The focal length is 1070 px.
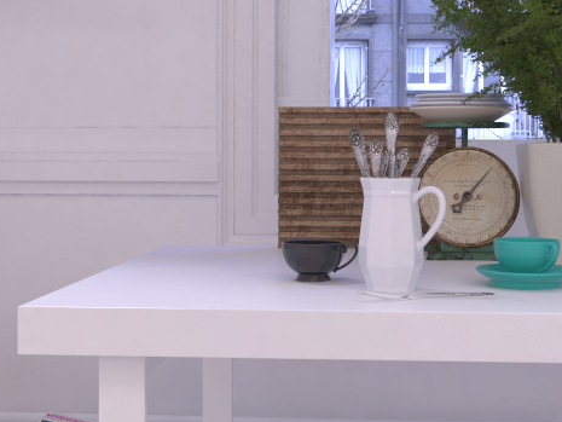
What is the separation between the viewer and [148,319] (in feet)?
3.63

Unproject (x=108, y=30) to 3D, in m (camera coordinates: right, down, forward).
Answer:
(-0.34, -0.36, 2.12)

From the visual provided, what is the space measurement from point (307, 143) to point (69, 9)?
2.13 ft

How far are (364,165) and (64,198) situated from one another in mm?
1040

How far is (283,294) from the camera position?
3.97ft

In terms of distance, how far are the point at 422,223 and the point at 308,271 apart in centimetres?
36

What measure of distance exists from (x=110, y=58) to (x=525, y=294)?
3.84 ft

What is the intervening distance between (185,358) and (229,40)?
0.63 meters

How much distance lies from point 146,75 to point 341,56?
337cm

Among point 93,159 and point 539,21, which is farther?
point 93,159

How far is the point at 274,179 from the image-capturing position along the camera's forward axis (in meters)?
2.13

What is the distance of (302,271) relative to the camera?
1321 millimetres

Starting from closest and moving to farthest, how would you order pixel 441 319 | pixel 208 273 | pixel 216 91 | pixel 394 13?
1. pixel 441 319
2. pixel 208 273
3. pixel 216 91
4. pixel 394 13

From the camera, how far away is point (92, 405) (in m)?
2.16

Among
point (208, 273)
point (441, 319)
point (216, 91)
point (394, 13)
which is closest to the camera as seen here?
point (441, 319)

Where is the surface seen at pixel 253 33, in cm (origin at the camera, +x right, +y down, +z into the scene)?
(-5, -35, 209)

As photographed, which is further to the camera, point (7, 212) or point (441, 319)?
point (7, 212)

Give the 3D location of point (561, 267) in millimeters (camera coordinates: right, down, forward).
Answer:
(344, 69, 1311)

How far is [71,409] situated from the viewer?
85.4 inches

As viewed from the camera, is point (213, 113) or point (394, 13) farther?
point (394, 13)

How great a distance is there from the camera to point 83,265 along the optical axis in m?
2.15

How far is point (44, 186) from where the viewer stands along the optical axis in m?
2.14

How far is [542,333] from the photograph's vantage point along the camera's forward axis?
107 cm
